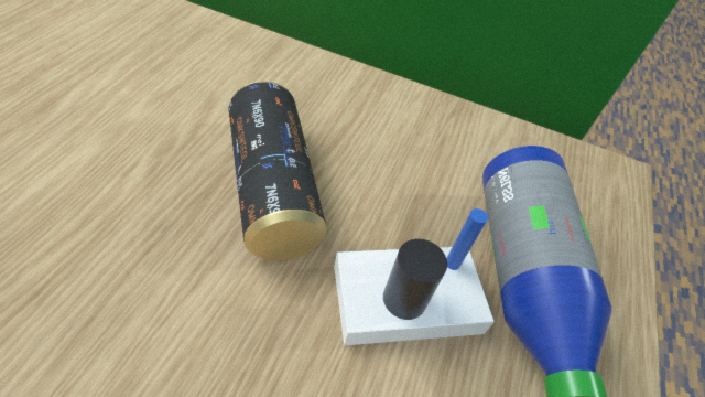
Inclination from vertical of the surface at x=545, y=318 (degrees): 38 deg
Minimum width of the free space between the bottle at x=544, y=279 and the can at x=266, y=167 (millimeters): 114 millimetres
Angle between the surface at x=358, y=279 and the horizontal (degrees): 0 deg
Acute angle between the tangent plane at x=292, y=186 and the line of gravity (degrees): 76 deg
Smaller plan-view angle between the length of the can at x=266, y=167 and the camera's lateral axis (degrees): 76 deg
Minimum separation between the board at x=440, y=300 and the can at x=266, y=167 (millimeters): 13 millimetres
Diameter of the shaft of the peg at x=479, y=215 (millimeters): 11 millimetres
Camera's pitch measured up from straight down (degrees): 40 deg
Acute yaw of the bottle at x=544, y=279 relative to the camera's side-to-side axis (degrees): 86 deg
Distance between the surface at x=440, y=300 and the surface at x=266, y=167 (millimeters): 139 millimetres
